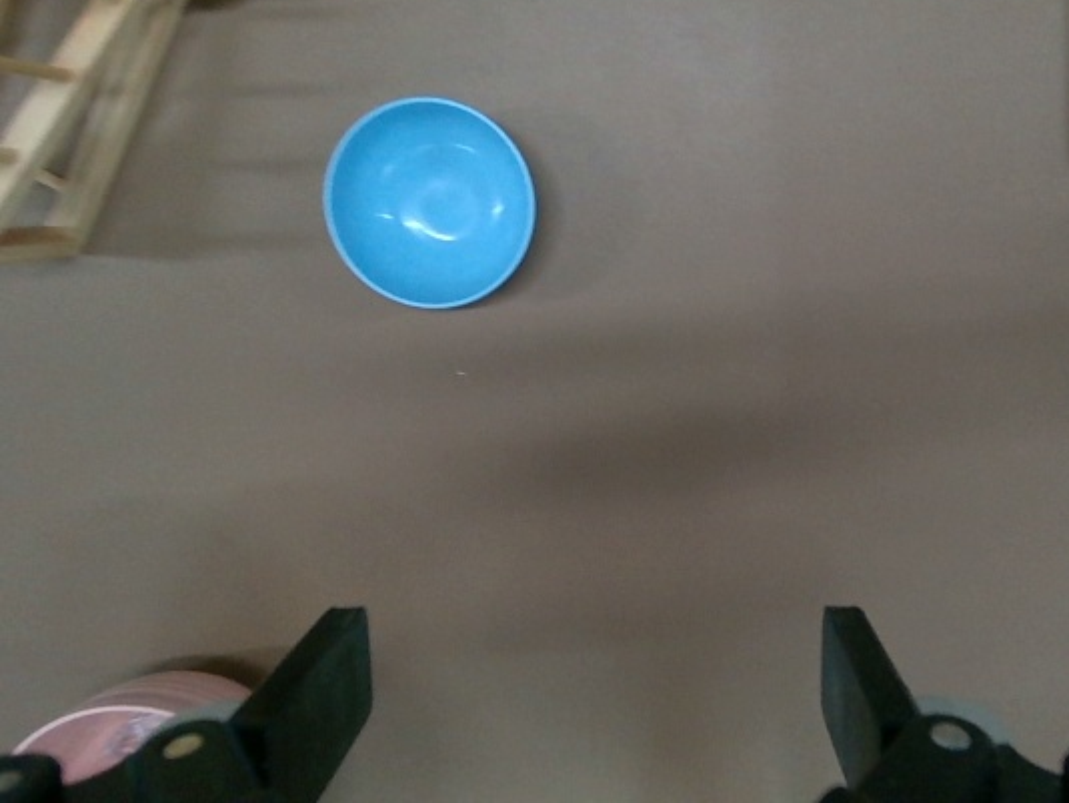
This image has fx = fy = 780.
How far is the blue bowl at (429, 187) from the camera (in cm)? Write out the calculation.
Actual size ≈ 13.6 cm
Edge pixels: (325, 203), (535, 203)
Size in the image = 535 − 325 = 210 px
Distance = focal length × actual size ÷ size in the image = 780 × 13.6 ÷ 210 = 50.5 cm
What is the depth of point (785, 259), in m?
0.563
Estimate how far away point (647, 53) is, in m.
0.535
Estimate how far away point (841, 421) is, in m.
0.586
